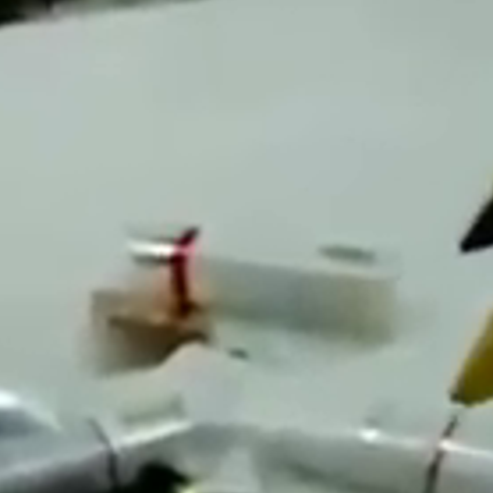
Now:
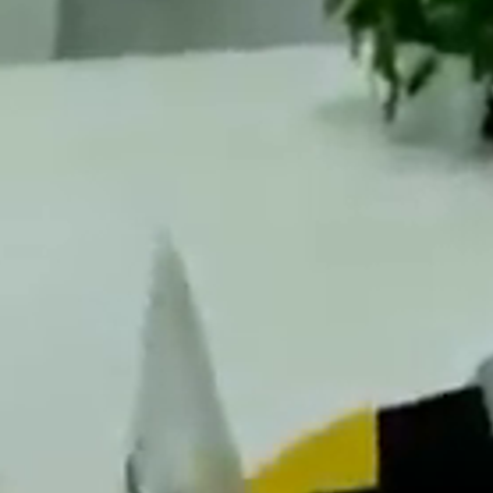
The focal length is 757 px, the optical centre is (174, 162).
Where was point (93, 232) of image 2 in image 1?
[436, 107]
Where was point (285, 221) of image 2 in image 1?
out of view
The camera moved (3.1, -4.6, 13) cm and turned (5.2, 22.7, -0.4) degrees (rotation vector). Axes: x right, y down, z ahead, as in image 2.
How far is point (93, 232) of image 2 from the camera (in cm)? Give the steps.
Same point in image 1: (436, 107)
Lens distortion: too large to triangulate
Estimated depth ≈ 64.8 cm
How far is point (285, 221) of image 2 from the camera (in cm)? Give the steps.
Same point in image 1: out of view, so can't triangulate
Estimated depth ≈ 70.5 cm
